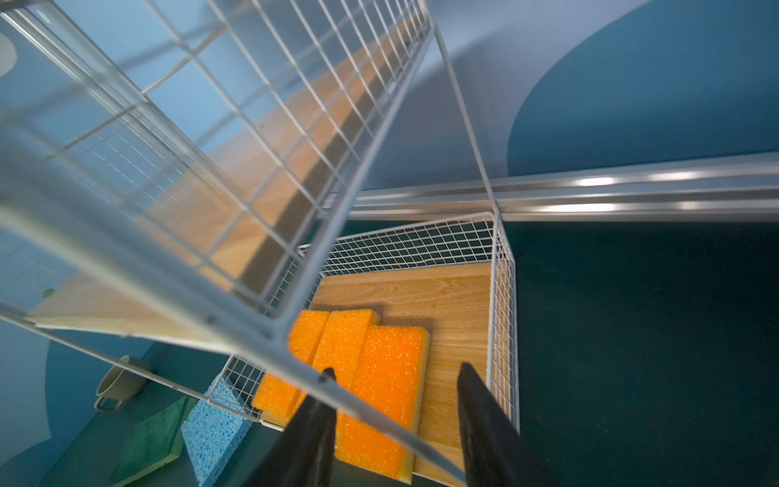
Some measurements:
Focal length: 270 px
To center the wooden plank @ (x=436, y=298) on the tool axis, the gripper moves 2.1 inches right and 5.0 inches down.
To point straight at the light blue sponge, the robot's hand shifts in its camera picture down.
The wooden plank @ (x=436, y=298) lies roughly 9.5 inches from the fingertips.
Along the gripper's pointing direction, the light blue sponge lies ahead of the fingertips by 5.7 inches.
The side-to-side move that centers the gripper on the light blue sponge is 9.1 inches left.
